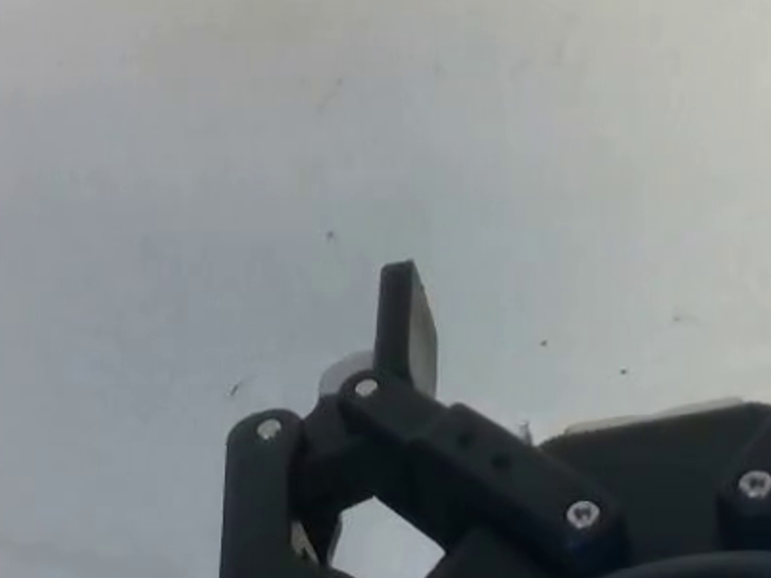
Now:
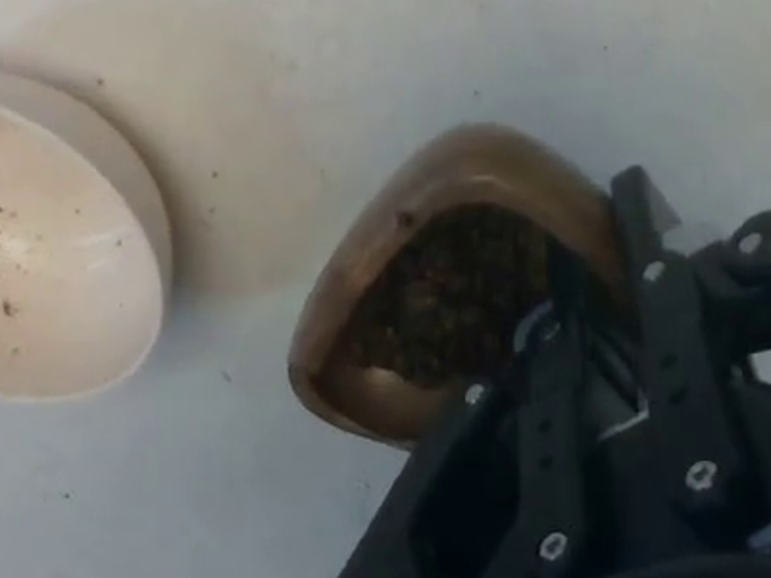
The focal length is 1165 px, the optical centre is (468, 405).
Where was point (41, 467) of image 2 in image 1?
out of view
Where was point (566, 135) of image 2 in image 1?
out of view
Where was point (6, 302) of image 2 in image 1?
out of view
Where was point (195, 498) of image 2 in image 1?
[136, 48]
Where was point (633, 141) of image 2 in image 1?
out of view
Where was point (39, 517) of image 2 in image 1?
out of view
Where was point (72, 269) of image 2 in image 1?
out of view
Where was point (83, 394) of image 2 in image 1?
out of view
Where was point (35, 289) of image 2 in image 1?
out of view
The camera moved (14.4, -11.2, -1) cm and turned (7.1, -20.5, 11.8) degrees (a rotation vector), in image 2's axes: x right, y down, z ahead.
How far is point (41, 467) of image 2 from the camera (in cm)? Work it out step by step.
Match in image 1: out of view, so can't triangulate
Estimated depth ≈ 52.5 cm
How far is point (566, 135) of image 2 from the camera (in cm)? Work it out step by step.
Match in image 1: out of view, so can't triangulate
Estimated depth ≈ 38.4 cm
